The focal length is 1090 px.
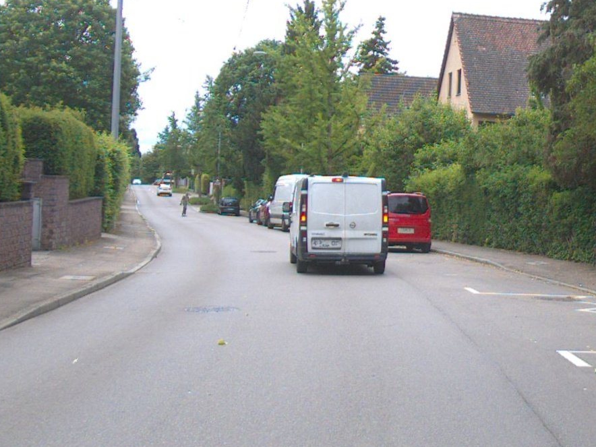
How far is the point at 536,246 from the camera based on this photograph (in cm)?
2924

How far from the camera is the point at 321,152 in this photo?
67440mm

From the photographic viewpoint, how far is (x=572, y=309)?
52.9ft

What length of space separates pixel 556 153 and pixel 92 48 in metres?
38.4

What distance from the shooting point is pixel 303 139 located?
69467mm

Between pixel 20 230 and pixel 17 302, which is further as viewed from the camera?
pixel 20 230

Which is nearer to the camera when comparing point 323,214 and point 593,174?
point 323,214

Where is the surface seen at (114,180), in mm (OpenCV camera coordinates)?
(-6393, -1466, 39701)

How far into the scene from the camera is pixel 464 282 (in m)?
21.3

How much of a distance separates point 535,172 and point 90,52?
1341 inches

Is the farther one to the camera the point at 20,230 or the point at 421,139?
the point at 421,139

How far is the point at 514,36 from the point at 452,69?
3.97m

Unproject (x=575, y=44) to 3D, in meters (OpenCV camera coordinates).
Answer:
(6.37, -3.93, 24.47)

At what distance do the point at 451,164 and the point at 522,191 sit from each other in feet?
40.5

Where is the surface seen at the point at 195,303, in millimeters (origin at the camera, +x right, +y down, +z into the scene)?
(-1601, 1192, 17657)

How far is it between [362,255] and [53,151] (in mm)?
9952

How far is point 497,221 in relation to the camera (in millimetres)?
32673

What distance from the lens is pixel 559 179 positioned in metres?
26.9

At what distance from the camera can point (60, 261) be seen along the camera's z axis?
26645mm

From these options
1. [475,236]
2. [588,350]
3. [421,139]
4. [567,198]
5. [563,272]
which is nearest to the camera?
[588,350]

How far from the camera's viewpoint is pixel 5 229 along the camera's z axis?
1993 cm

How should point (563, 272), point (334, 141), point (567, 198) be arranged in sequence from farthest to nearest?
point (334, 141)
point (567, 198)
point (563, 272)

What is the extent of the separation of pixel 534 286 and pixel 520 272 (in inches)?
151
